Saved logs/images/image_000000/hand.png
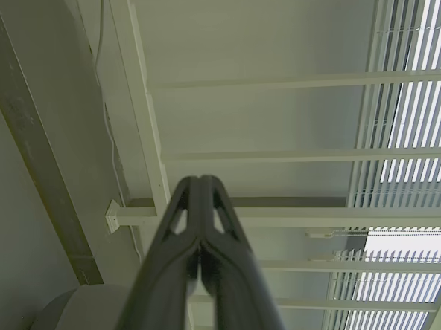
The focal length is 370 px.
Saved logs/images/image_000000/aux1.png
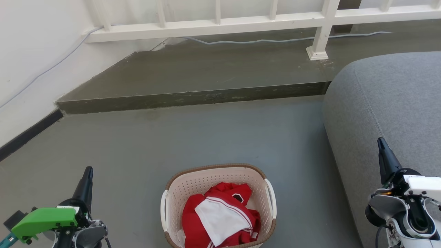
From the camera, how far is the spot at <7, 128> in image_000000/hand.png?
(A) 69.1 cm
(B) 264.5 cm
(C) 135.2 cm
(A) 69.1 cm
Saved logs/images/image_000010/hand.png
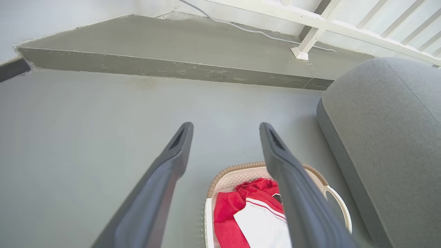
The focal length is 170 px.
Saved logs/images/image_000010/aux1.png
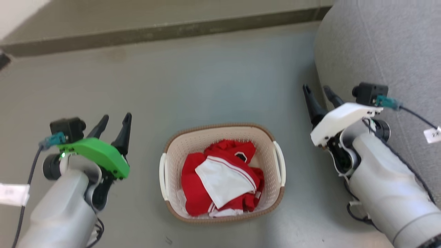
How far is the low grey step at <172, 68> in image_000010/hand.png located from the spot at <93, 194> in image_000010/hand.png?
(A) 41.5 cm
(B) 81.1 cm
(A) 41.5 cm
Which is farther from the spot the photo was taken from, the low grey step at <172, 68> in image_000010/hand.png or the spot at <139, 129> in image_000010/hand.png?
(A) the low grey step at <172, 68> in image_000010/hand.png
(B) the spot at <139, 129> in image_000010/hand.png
(A) the low grey step at <172, 68> in image_000010/hand.png
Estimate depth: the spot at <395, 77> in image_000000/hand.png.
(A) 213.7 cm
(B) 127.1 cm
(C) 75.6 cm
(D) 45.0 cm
(C) 75.6 cm
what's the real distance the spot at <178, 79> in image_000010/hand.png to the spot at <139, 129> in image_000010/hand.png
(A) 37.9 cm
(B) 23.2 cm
(B) 23.2 cm
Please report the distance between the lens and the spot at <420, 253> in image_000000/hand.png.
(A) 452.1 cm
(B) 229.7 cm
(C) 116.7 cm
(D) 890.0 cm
(C) 116.7 cm
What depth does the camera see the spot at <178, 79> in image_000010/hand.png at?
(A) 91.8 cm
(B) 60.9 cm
(B) 60.9 cm
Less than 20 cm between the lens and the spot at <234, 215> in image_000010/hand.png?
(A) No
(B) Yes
(A) No
